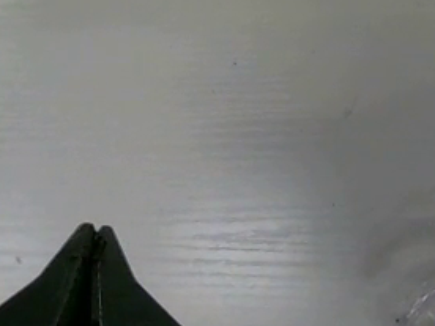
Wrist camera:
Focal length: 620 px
The table at (94,132) appears at a camera distance of 24.7 centimetres.
Relative to the camera, the spot at (334,84) sits at a depth of 25.5 centimetres.
Taking depth into account, the spot at (386,11) and the table at (94,132) are 12.3 centimetres apart.
